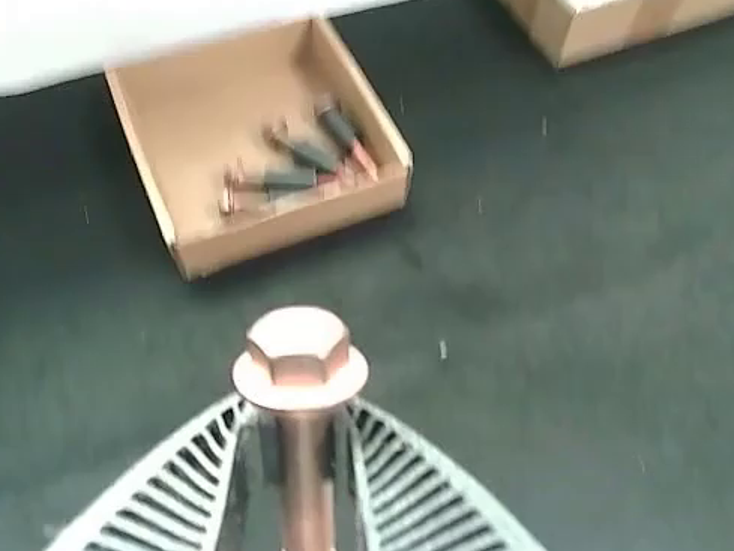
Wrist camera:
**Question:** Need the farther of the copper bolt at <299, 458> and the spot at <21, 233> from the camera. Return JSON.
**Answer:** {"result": "spot at <21, 233>"}

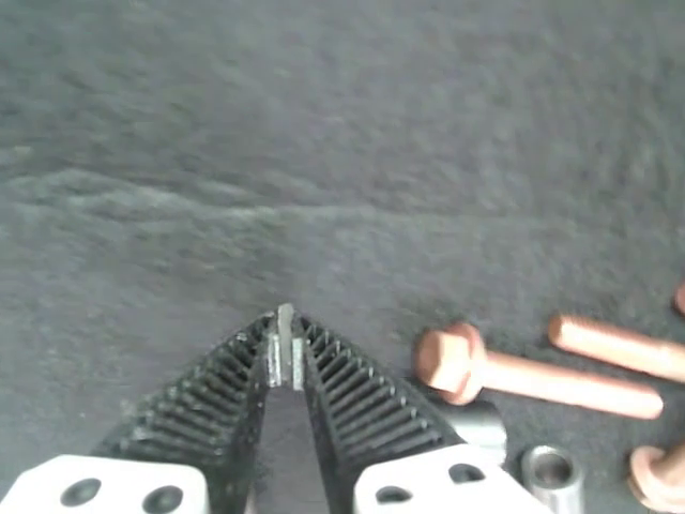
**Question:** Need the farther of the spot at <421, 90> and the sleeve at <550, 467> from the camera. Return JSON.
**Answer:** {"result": "sleeve at <550, 467>"}

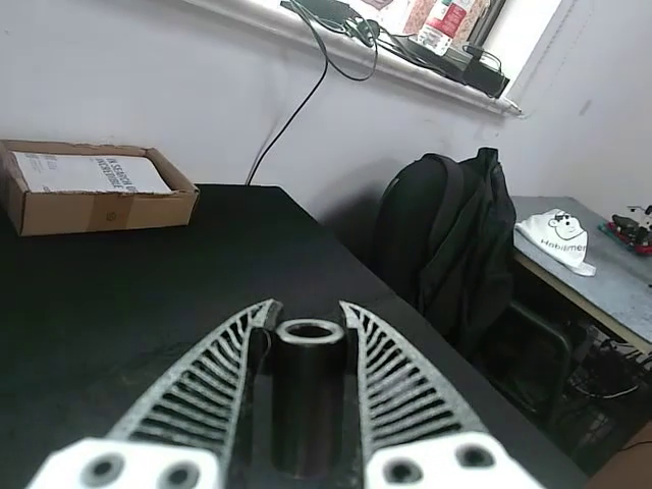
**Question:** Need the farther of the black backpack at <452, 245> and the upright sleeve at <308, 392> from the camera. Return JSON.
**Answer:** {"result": "black backpack"}

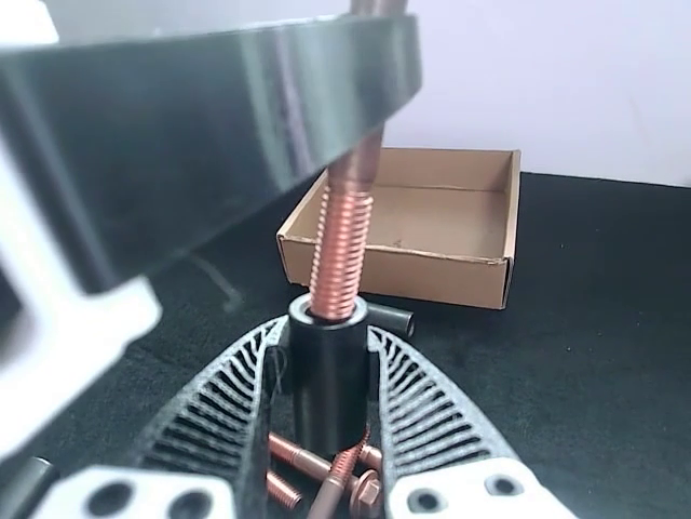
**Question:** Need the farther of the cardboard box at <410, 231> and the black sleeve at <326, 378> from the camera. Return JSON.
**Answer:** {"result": "cardboard box"}

